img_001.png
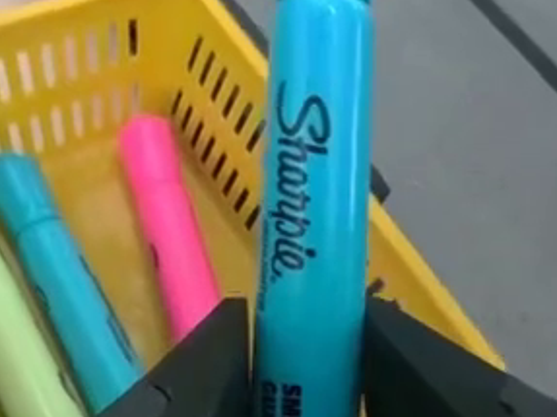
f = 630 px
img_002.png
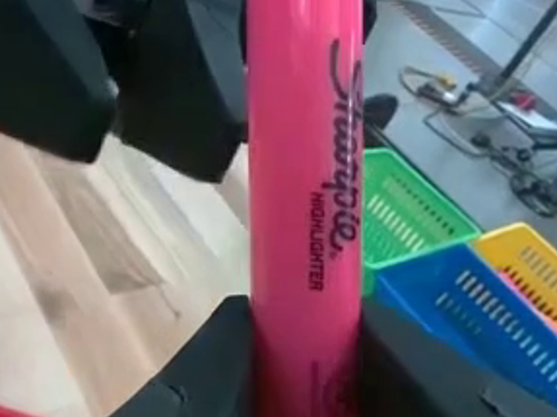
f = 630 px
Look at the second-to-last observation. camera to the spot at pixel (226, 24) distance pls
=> About 0.186 meters from the camera.
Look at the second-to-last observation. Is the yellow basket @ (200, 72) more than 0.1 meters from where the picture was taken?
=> yes
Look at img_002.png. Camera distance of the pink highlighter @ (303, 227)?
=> Looks like 0.089 meters.
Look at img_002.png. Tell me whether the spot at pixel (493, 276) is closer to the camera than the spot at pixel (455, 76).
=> yes
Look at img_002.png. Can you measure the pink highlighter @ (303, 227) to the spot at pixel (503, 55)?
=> That's roughly 4.217 meters.
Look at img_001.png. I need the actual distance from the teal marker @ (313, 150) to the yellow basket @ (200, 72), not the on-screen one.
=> The distance is about 0.117 meters.
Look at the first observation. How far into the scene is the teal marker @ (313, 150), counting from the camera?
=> 0.092 meters, roughly.
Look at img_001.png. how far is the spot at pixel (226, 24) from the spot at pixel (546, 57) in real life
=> Close to 1.709 meters.
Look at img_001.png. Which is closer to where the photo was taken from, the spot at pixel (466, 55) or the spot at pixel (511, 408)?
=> the spot at pixel (511, 408)
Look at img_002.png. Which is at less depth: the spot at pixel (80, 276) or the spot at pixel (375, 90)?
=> The spot at pixel (80, 276) is closer.
